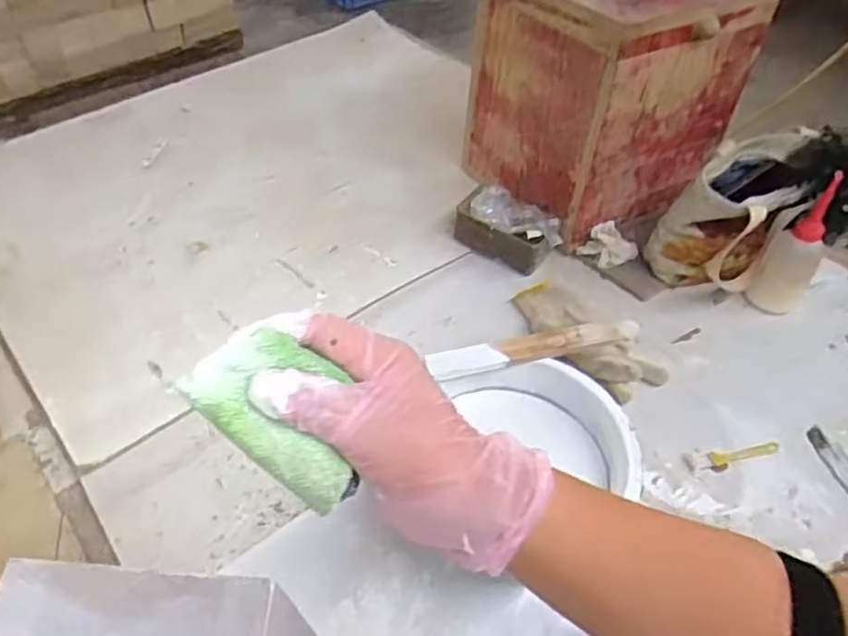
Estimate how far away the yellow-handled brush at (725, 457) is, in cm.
68.4
